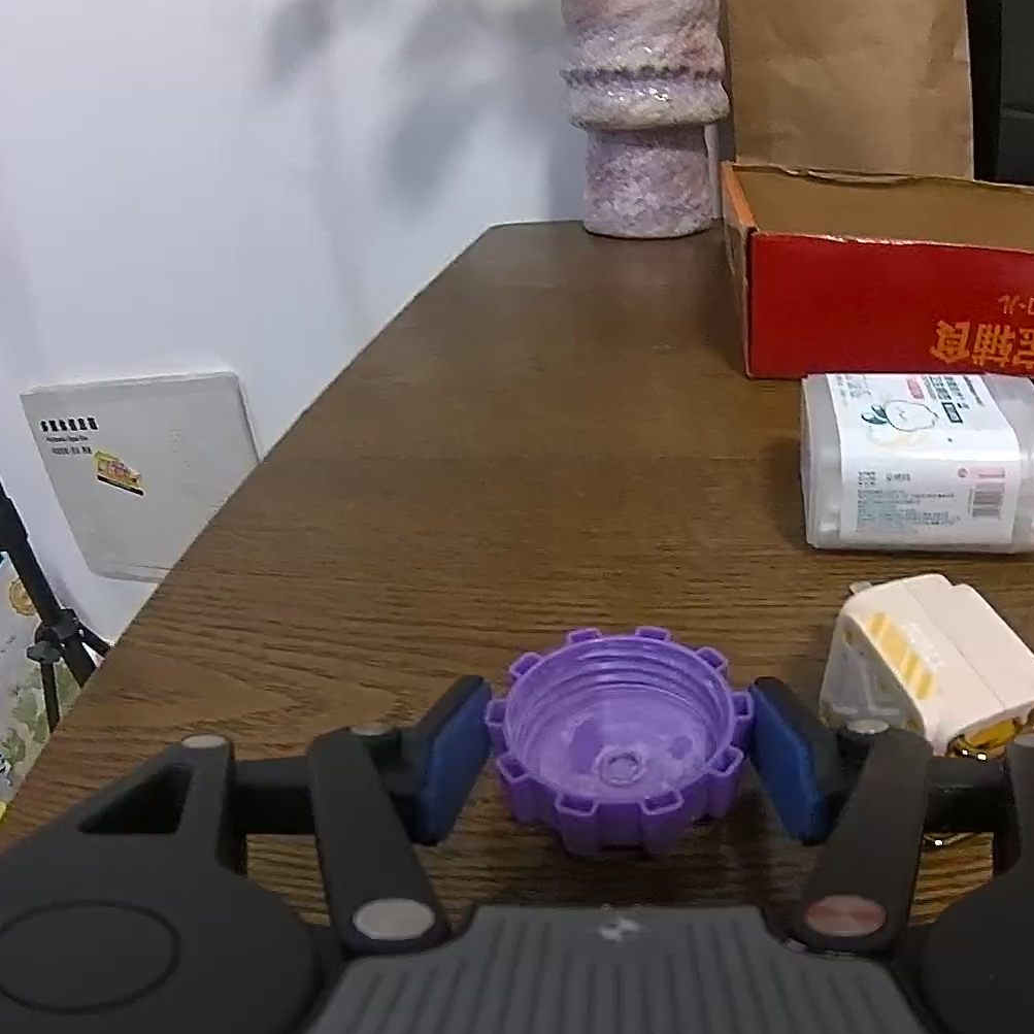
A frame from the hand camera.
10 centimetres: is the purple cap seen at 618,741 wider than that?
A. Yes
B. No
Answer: B
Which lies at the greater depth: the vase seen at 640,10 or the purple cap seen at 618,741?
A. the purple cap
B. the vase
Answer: B
